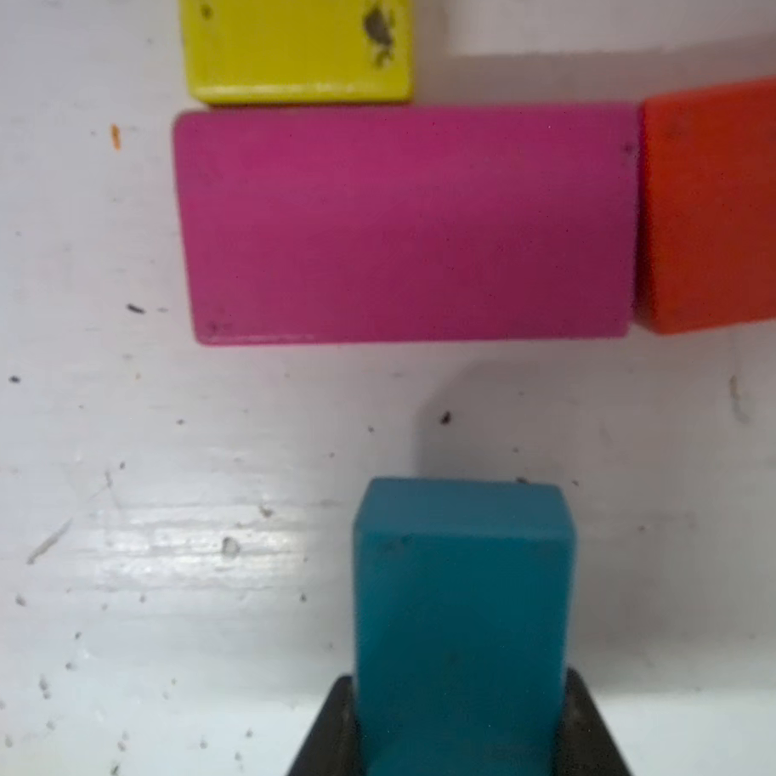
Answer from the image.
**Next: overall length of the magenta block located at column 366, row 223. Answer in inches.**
about 2.3 in

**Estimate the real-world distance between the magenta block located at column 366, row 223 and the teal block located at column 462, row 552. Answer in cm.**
about 4.2 cm

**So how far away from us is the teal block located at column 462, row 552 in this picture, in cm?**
about 7.5 cm

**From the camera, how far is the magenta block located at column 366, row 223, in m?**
about 0.075 m

